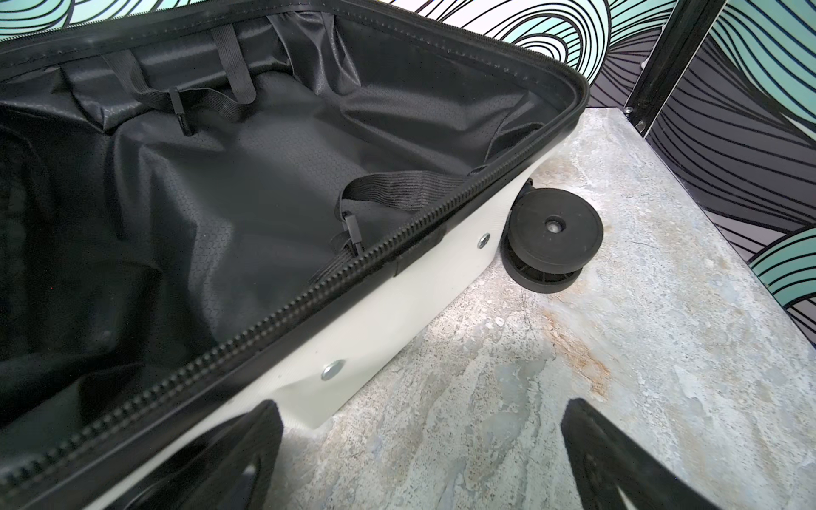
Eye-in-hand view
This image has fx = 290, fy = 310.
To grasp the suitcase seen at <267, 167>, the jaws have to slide left.
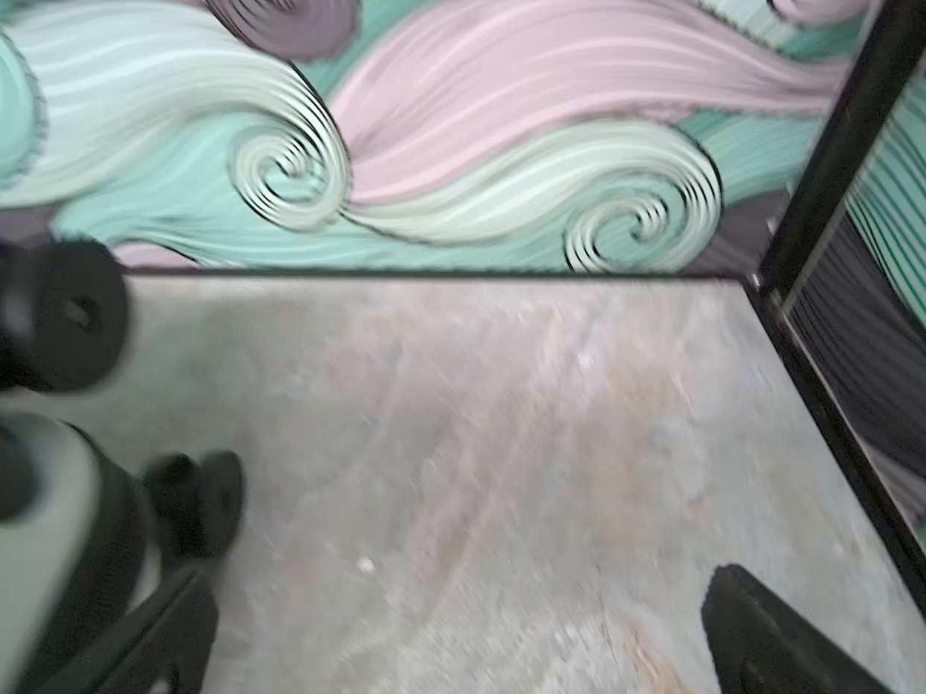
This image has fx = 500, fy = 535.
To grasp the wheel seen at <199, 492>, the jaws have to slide left.
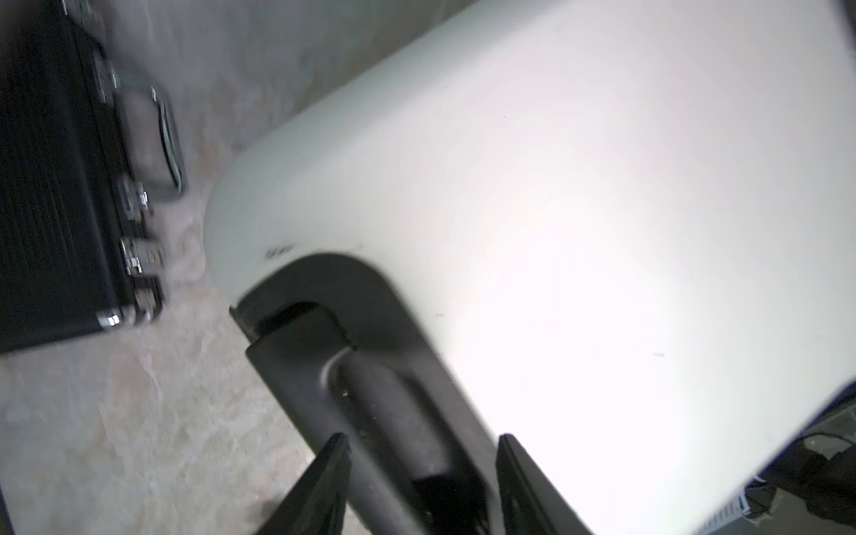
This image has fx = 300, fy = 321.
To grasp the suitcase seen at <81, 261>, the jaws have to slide left.
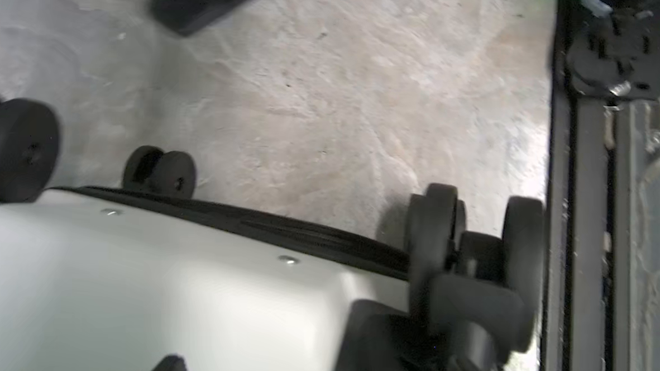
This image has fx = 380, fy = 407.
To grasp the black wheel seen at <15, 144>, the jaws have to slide left.
